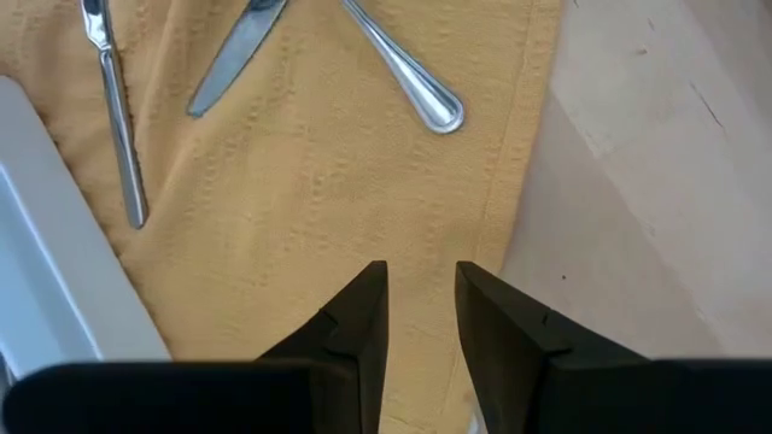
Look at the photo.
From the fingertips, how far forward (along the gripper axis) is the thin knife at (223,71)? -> about 0.149 m
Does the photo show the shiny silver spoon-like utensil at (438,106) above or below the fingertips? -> above
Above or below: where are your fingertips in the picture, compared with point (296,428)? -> above
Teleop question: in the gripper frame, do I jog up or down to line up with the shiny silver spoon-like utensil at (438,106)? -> up
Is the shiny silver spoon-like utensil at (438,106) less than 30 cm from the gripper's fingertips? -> yes
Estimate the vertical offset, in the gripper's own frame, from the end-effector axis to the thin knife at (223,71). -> up 0.055 m
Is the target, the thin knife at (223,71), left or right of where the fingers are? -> left
